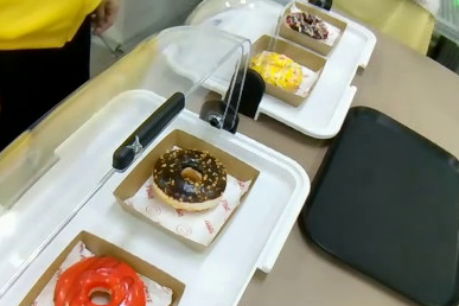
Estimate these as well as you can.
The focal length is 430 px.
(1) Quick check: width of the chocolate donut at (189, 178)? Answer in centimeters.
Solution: It measures about 8.9 centimeters.
